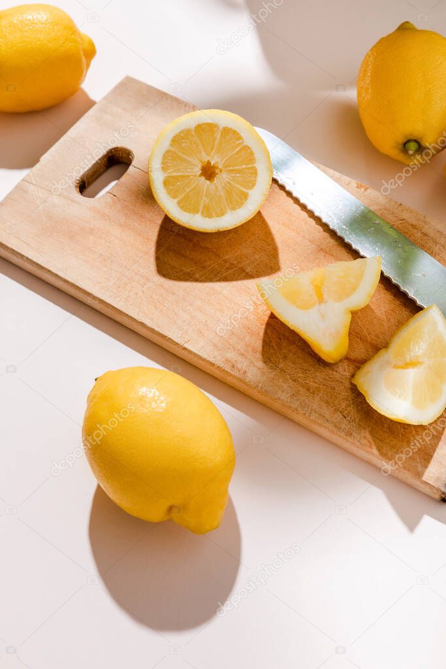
- Quick check: width of the lemon half cut side at (x=210, y=170)? [cm] Reply in plain English.
- I'd estimate 5.9 centimeters.
- What's the actual width across the whole lemon at (x=159, y=447)? [cm] Reply in plain English.
- That'd be about 5.6 centimeters.
- Which has the larger distance to the camera, the lemon half cut side at (x=210, y=170) or the whole lemon at (x=159, y=447)? Reply in plain English.
- The lemon half cut side lies farther out.
- Using depth, how far is the whole lemon at (x=159, y=447) from the lemon half cut side at (x=210, y=170)? [cm] Reply in plain English.
- Roughly 15.0 centimeters.
